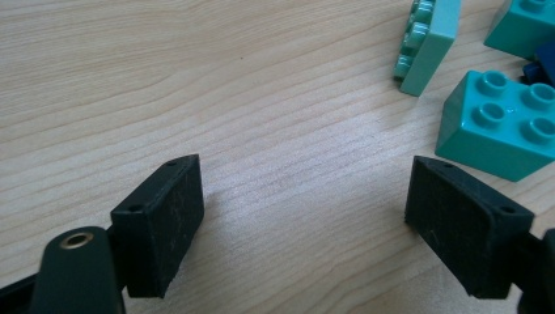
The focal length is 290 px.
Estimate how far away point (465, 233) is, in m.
0.065
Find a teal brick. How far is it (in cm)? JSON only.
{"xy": [503, 123], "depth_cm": 10.0}
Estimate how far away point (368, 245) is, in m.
0.099
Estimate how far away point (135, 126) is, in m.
0.122
